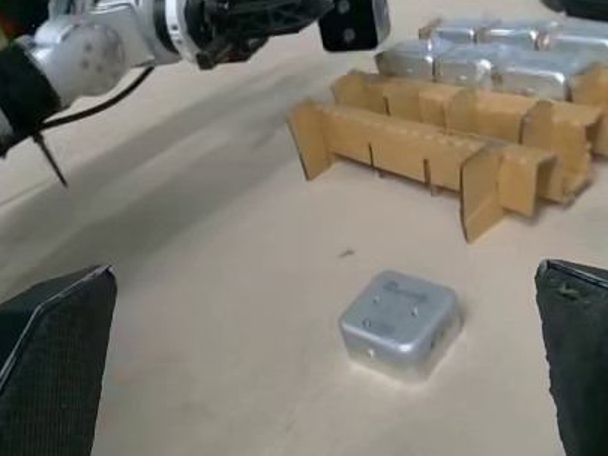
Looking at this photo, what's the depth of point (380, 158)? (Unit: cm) 38.2 centimetres
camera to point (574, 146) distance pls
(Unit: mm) 319 millimetres
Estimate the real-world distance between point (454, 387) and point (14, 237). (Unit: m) 0.366 metres
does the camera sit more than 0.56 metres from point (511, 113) No
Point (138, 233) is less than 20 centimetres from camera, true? No
